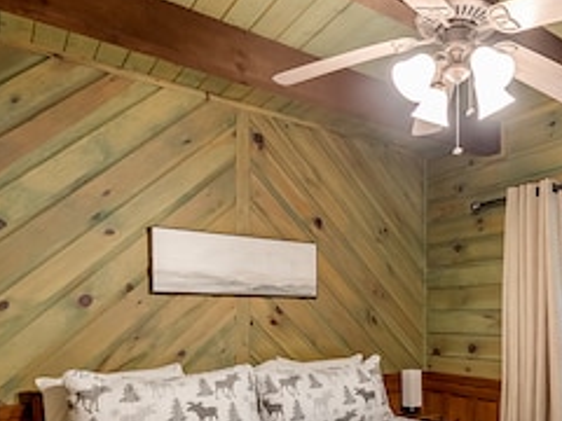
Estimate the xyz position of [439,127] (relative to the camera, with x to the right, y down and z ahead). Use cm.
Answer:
(62, -31, 217)

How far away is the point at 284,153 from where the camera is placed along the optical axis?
3.73 m

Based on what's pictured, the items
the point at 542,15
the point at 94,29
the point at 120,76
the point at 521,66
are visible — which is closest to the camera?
the point at 542,15

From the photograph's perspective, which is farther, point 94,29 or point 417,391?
point 417,391

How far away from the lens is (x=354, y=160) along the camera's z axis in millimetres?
3949

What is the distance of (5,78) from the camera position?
320 centimetres

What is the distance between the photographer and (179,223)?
338 cm

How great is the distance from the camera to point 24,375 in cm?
296

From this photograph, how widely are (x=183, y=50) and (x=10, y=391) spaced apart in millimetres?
1771

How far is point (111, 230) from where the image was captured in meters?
3.25

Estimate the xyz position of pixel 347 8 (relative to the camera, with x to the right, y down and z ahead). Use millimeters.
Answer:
(326, -821, 2572)

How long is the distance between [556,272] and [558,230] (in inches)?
9.7

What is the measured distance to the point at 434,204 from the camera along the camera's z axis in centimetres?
407

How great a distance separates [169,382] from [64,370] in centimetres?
60

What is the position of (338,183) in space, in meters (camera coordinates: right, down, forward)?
(0.43, -0.15, 3.86)

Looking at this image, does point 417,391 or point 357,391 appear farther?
point 417,391

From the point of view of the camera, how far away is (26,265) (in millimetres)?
3072

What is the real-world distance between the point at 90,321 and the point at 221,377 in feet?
2.46

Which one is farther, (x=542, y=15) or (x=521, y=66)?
(x=521, y=66)

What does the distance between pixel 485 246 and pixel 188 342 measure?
195 cm

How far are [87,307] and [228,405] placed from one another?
914mm

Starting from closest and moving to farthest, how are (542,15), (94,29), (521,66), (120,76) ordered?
(542,15), (521,66), (94,29), (120,76)

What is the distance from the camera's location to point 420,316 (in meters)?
3.96
